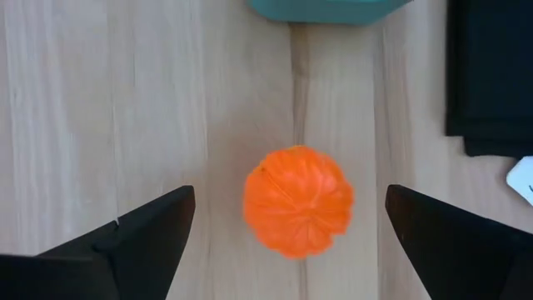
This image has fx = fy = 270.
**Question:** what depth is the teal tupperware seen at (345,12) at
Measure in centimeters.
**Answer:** It's roughly 12.5 cm from the lens.

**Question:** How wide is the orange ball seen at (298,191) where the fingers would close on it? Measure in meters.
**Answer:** 0.047 m

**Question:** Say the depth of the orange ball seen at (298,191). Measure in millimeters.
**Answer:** About 112 mm from the camera.

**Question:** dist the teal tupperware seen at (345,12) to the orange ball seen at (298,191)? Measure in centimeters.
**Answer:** roughly 8.6 cm

